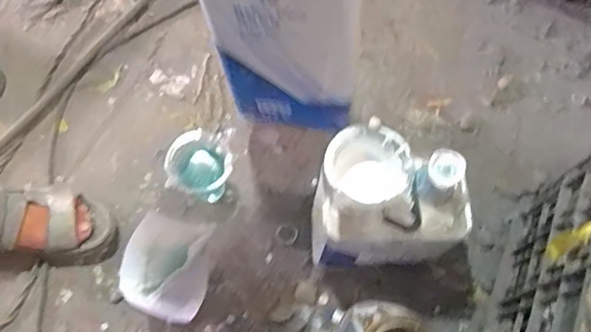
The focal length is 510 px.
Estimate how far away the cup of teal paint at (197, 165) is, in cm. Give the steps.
Edge pixels: (168, 148), (229, 175)
Real size ~ 10.0 cm
Size in the image = sqrt((229 - 168)**2 + (175 - 148)**2) = 67 px
Distance = focal length * real size / size in the image = 510 * 10.0 / 67 = 76.1 cm
